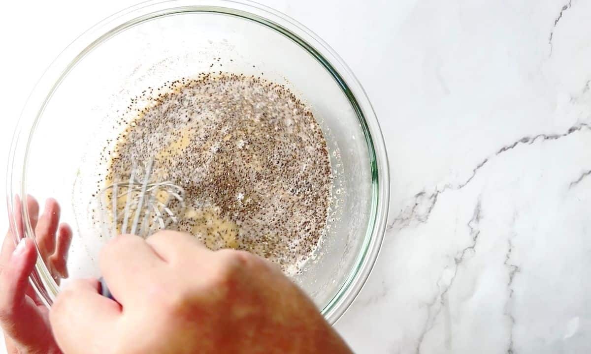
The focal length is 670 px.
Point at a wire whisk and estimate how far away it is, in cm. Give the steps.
Location: (141, 204)
Opposite edges: (101, 211), (185, 195)
Size in pixels = √((185 - 101)² + (211 - 195)²) = 86 px
Physical size ≈ 5.7 cm
Depth = focal length · physical size / size in pixels = 670 · 5.7 / 86 = 44.4 cm
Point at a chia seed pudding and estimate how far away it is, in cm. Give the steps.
Location: (234, 162)
Opposite edges: (137, 97), (325, 224)
Size in pixels = √((325 - 137)² + (224 - 97)²) = 227 px
Physical size ≈ 15.3 cm
Depth = focal length · physical size / size in pixels = 670 · 15.3 / 227 = 45.2 cm
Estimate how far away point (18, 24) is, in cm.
44.2
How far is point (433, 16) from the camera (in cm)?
44.8
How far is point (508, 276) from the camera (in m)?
0.456
